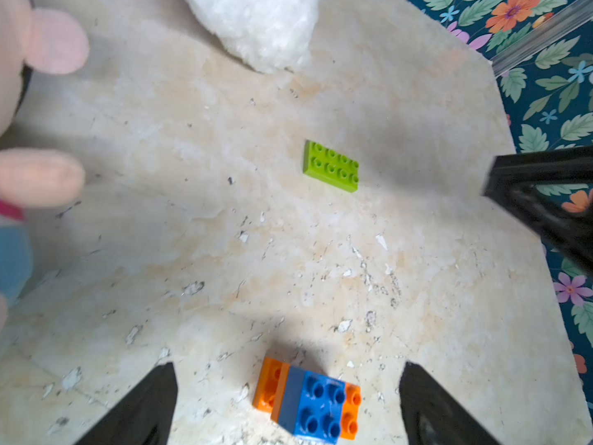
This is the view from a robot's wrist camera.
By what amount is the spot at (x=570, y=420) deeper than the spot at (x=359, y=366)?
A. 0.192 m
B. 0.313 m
A
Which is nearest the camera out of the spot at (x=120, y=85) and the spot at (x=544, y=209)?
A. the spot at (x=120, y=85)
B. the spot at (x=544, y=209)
B
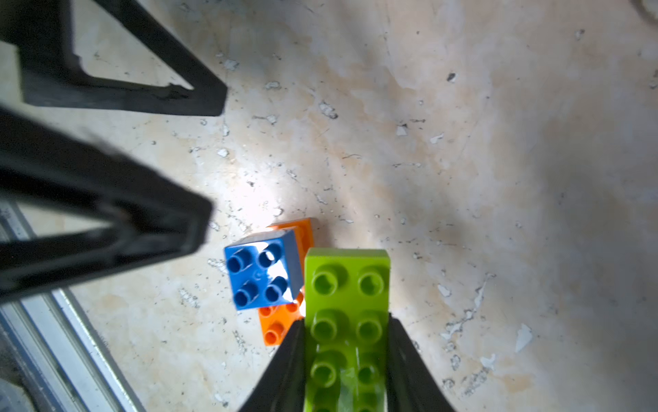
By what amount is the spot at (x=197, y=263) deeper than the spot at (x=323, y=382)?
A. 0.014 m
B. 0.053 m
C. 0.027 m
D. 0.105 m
D
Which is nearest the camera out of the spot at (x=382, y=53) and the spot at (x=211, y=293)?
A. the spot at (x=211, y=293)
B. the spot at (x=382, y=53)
B
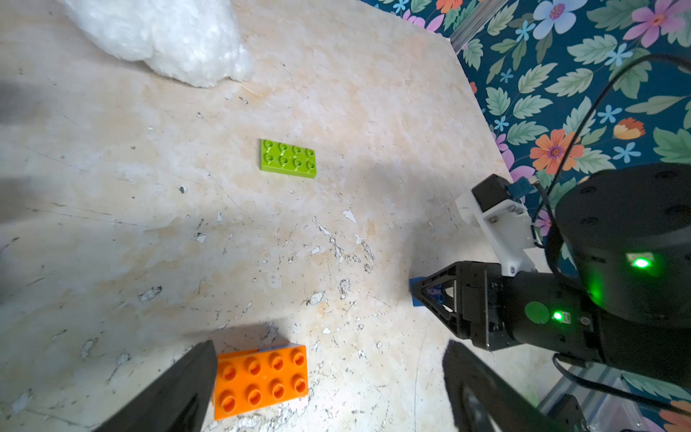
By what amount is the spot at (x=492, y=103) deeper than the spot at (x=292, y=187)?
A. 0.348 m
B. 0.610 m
A
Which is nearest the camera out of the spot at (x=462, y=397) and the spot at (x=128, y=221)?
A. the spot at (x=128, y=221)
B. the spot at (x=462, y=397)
B
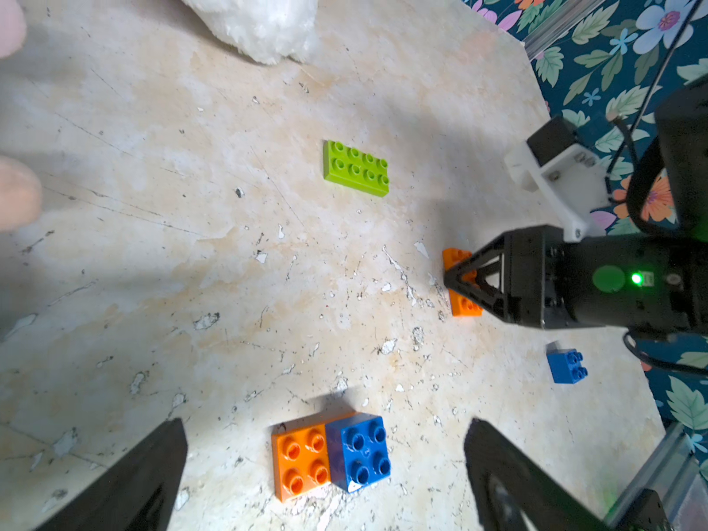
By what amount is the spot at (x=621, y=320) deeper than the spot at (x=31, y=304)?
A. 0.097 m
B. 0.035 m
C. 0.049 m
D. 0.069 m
C
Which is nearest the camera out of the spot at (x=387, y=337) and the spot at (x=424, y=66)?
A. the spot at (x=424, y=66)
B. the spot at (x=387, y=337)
B
